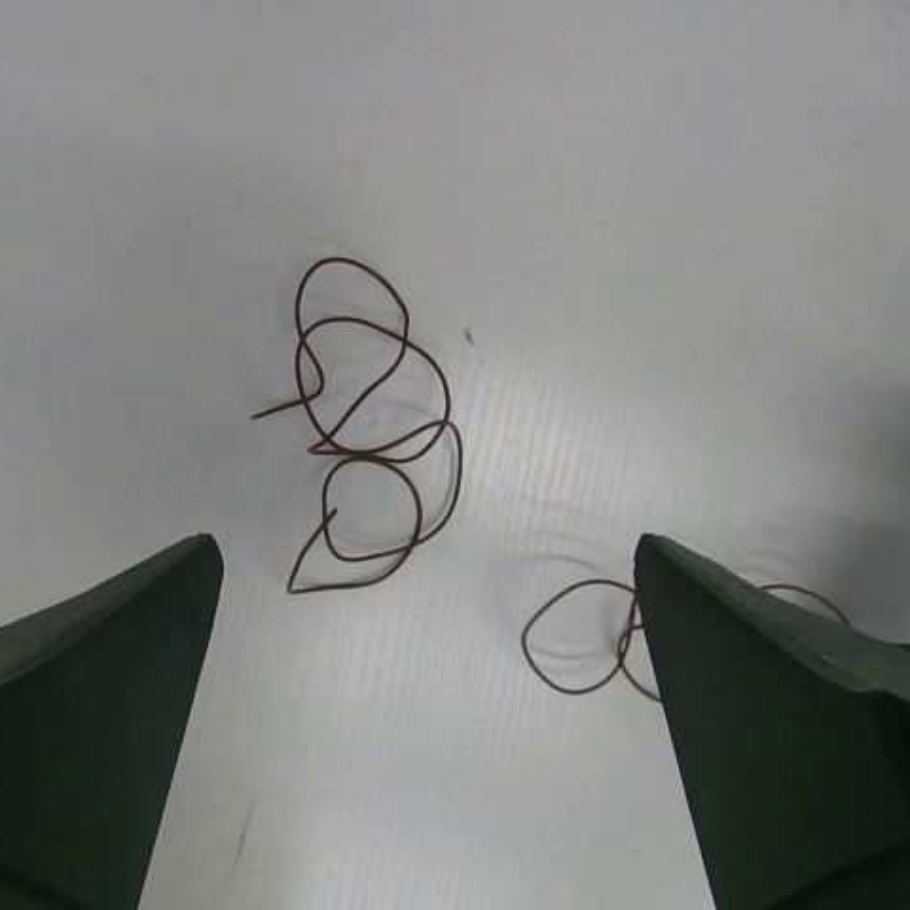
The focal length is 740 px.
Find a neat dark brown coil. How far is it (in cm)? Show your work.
Pixel: (380, 454)
Edges: (323, 258), (386, 576)
Size in the image = sqrt((386 - 323)^2 + (576 - 258)^2) = 324 px
Actual size: about 12.9 cm
Distance from the camera = focal length * actual size / size in the image = 740 * 12.9 / 324 = 29.5 cm
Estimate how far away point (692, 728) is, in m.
0.116
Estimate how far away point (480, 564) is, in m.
0.310
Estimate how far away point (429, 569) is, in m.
0.308
